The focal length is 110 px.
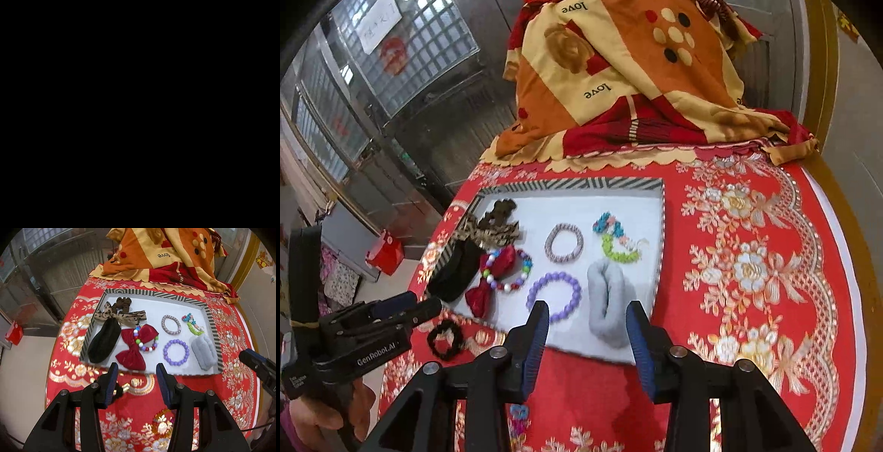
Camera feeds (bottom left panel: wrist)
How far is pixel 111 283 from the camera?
36.2 centimetres

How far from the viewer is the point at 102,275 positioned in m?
0.38

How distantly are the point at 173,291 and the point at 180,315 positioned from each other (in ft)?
0.40

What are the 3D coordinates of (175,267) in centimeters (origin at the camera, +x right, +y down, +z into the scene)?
(17.2, -32.9, 37.1)

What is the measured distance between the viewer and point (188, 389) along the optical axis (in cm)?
7.1

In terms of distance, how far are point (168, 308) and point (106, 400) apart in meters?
0.30

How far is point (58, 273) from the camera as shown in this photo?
528 millimetres

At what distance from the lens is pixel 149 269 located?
1.169ft

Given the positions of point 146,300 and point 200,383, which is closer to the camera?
point 200,383

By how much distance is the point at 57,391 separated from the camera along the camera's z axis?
0.18 m

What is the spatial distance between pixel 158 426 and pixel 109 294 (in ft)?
1.25

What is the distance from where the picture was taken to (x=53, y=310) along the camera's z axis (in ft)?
3.00

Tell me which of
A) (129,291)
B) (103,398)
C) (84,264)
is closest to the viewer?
(103,398)

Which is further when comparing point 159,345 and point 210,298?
point 210,298

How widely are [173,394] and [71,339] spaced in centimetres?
27.5

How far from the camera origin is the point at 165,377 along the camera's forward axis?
90 millimetres

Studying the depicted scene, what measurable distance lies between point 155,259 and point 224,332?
15.75 inches

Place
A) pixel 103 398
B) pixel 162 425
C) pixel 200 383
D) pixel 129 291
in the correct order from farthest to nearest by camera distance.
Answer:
pixel 129 291 > pixel 200 383 > pixel 162 425 > pixel 103 398

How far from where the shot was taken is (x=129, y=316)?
0.26 m

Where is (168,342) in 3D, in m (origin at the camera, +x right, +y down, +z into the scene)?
(0.078, 0.003, 0.250)

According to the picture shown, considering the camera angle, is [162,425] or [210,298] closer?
[162,425]

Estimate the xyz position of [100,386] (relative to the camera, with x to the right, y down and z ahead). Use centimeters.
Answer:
(-3.0, 3.7, 7.7)

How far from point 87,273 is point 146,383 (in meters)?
0.79
